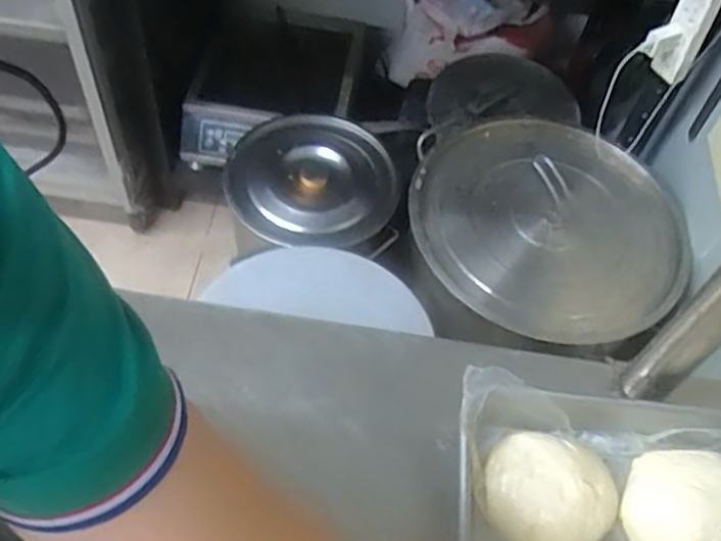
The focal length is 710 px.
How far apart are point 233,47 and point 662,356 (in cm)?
134.0

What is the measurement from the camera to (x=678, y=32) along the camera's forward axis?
1.093 metres

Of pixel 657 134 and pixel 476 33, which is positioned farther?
pixel 476 33

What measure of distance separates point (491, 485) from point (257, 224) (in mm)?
836

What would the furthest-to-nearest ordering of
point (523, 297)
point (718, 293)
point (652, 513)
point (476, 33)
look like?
point (476, 33) > point (523, 297) > point (652, 513) > point (718, 293)

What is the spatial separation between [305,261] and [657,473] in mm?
788

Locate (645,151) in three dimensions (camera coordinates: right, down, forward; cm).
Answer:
(53.6, -22.3, 133.1)

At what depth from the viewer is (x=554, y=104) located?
1.536 metres

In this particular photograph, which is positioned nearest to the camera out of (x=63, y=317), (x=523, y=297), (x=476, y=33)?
(x=63, y=317)

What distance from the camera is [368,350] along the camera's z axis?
60.0 cm

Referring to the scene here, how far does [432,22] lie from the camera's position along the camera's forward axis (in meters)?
1.664

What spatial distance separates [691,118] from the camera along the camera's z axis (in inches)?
47.91

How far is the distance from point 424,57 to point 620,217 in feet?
2.455

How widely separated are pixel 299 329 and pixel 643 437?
11.57 inches

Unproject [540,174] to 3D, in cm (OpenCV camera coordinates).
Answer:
(31.5, -16.9, 124.0)

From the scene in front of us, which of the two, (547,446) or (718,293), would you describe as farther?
(547,446)

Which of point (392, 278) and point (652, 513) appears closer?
point (652, 513)

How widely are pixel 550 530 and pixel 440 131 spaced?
3.419 feet

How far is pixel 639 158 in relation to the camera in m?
1.343

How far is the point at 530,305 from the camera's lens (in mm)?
1139

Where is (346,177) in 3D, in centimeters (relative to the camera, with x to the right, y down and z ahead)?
(-2.6, -17.4, 132.3)

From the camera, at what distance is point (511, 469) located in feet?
1.720

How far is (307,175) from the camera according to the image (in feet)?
4.349
